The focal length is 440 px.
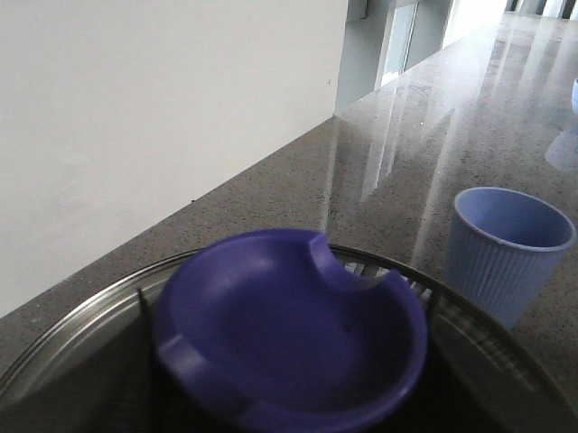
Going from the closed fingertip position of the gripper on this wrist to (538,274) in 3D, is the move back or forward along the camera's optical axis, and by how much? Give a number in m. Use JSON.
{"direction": "forward", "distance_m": 0.200}

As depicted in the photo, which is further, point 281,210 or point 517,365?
point 281,210

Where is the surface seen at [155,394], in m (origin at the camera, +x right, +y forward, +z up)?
(-0.032, 0.107, -0.047)

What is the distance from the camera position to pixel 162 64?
0.388 metres

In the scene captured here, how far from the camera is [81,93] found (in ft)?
1.082

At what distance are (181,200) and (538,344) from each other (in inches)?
13.85

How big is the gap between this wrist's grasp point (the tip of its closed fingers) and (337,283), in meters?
0.018

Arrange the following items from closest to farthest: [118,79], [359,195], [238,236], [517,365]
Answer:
[517,365] < [238,236] < [118,79] < [359,195]

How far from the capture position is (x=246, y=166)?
1.846ft

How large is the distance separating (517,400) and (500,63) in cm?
126.8

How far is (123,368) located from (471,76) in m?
1.100

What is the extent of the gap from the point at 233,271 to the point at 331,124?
619 mm

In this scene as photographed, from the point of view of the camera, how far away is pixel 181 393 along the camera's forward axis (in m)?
0.105

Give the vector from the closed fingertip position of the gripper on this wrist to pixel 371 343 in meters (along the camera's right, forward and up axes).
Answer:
(0.021, -0.006, -0.003)

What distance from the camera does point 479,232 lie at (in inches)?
12.38

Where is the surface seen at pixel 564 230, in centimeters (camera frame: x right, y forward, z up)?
(20.0, 32.7, -2.3)

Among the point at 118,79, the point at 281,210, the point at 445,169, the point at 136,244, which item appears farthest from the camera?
the point at 445,169

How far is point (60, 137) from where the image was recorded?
0.327 m

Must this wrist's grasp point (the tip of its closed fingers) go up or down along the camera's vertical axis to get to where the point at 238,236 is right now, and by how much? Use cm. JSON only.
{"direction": "up", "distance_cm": 2.2}

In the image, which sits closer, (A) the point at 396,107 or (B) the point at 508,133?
(B) the point at 508,133

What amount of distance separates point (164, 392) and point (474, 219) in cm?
31.7

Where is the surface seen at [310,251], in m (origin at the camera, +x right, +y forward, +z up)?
(0.006, 0.126, -0.015)

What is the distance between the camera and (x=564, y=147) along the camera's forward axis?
0.723m

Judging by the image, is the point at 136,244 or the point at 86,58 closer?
the point at 86,58

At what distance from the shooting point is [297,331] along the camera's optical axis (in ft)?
0.382

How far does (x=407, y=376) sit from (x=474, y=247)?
0.827 ft

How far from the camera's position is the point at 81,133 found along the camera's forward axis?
341 mm
